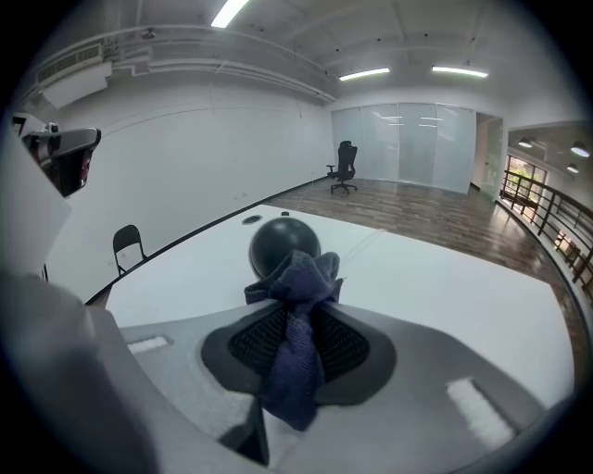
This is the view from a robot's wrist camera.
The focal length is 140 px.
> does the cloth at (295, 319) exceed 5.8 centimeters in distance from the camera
yes
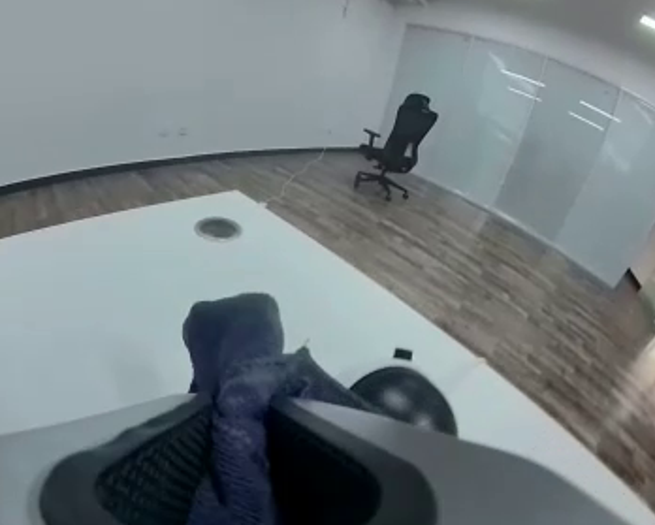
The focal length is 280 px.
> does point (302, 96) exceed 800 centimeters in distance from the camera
no
